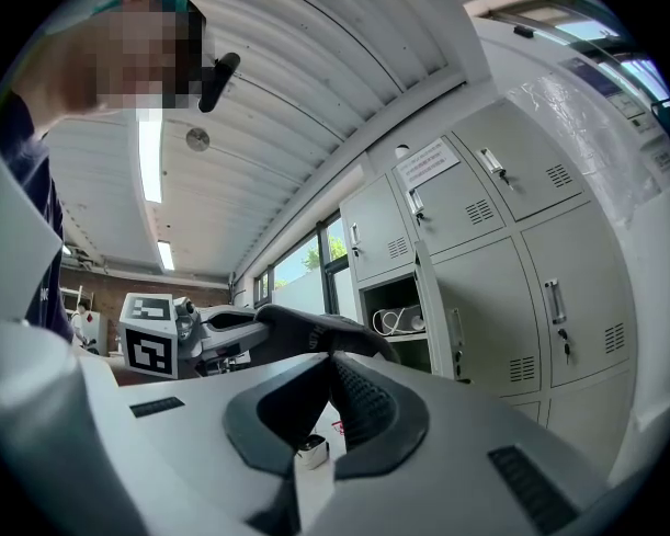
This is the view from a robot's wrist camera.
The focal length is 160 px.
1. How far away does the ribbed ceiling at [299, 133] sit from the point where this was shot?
1.33 meters
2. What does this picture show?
A wide-angle view past gripper jaws shows a room with grey metal lockers, one of them open, a ribbed white ceiling with lights, a person at the left, and a second device carrying black-and-white square markers.
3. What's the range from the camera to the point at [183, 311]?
0.17 meters
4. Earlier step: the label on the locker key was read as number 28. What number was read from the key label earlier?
The key label was read as number 28.
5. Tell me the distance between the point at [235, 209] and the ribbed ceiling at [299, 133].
1.43 meters
